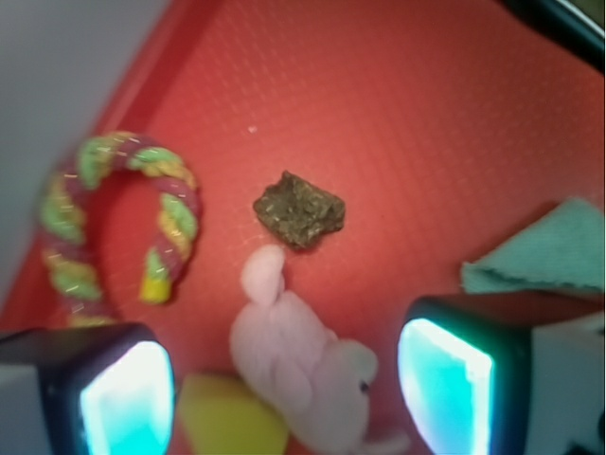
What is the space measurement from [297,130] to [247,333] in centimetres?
10.4

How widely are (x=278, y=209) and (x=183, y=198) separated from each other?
4.7 cm

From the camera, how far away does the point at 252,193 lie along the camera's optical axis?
0.519 feet

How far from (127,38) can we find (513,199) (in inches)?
8.40

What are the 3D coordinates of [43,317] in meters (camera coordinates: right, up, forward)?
(-0.124, -0.043, 0.149)

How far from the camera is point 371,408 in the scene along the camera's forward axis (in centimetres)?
14.1

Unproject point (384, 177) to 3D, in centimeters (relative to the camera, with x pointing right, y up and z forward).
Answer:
(4.9, 2.7, 15.6)

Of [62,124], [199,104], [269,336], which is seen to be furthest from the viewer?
[199,104]

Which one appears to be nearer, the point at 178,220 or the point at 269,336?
the point at 269,336

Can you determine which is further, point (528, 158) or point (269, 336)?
point (528, 158)

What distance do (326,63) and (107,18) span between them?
111 millimetres

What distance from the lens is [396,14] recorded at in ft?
0.557

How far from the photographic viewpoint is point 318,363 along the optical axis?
0.111m

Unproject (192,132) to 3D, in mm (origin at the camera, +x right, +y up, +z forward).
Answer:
(-51, 53, 165)

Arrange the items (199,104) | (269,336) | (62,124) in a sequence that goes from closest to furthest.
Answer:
(269,336), (62,124), (199,104)

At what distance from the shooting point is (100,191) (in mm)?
148

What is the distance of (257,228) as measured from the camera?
0.155 meters

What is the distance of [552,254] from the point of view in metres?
0.133

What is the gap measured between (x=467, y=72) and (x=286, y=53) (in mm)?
100

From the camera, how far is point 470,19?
168mm

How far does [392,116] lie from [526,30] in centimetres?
10.5

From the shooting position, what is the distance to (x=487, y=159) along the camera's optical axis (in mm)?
155
